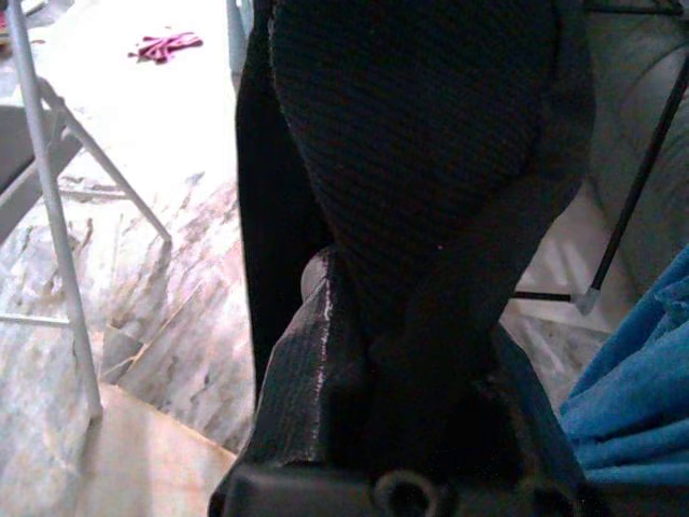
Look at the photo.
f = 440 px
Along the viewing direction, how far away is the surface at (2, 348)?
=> Roughly 34.3in
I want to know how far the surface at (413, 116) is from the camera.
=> Roughly 2.4in
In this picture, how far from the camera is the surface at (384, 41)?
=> Roughly 2.4in
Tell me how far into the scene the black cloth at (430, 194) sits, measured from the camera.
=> Roughly 2.4in
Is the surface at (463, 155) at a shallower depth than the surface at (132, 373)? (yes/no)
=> Yes
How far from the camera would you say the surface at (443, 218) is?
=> Roughly 2.4in
